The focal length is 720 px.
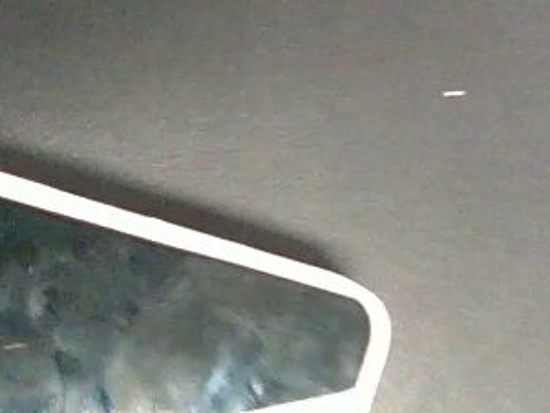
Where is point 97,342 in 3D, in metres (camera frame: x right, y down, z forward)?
(-0.038, 0.029, 0.155)

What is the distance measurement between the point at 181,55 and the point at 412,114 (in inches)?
2.58

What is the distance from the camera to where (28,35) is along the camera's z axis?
150 mm

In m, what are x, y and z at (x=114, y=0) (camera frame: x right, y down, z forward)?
(-0.036, -0.045, 0.156)

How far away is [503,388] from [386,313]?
0.062m

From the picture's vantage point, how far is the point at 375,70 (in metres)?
0.186

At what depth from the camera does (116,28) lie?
0.157 m

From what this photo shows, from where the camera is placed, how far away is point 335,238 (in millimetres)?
188

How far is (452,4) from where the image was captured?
0.630ft

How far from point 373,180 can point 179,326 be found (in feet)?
0.211

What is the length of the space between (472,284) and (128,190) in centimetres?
10.4

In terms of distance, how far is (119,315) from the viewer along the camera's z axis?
15.6 centimetres

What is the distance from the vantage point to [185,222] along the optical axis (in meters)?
0.171

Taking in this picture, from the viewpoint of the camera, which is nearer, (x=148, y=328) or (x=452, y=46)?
(x=148, y=328)

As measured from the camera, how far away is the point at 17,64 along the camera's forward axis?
150 millimetres

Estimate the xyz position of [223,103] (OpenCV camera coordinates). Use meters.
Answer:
(-0.012, -0.025, 0.170)

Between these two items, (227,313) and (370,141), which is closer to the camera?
(227,313)

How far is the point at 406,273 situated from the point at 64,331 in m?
0.093

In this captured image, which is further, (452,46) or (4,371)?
(452,46)

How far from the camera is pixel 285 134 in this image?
178 millimetres
